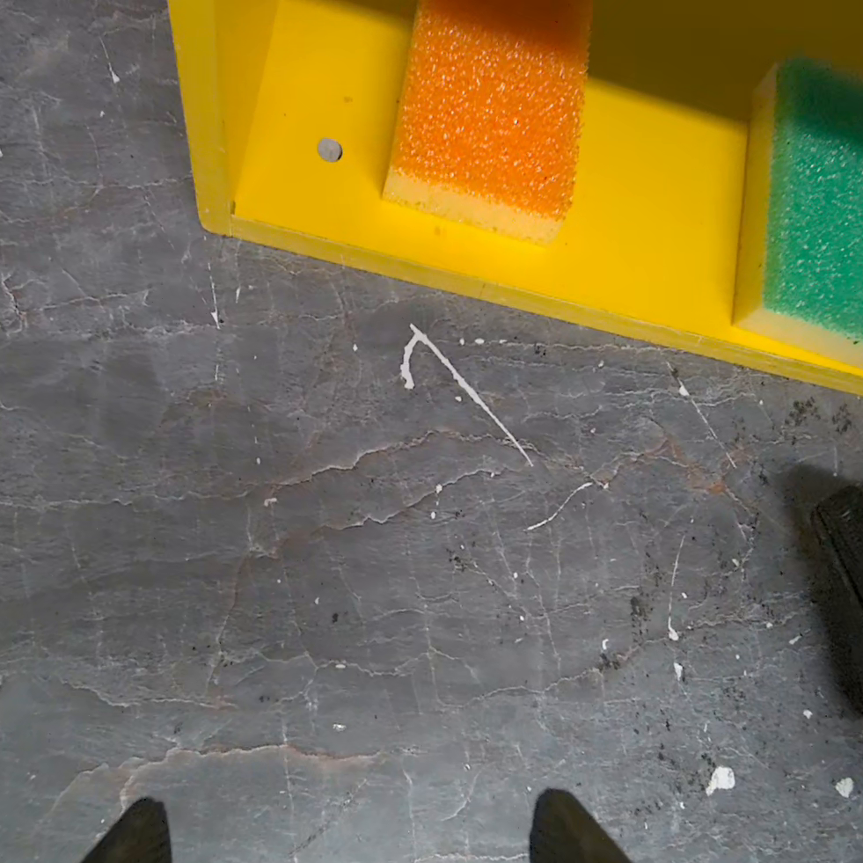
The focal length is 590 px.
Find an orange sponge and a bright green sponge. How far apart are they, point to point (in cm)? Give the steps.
Orange sponge: pixel (497, 63), depth ~ 22.4 cm
Bright green sponge: pixel (831, 276), depth ~ 23.0 cm
Offset across the image ~ 15.1 cm
Depth offset = 23.0 - 22.4 = 0.6 cm
Straight-line distance = sqrt(offset across the image**2 + depth offset**2) = sqrt(15.1**2 + 0.6**2) = 15.1 cm
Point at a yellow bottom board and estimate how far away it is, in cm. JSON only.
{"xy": [626, 261], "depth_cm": 24.1}
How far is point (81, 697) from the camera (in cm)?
19.1
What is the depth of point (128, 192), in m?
0.227
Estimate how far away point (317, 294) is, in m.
0.231
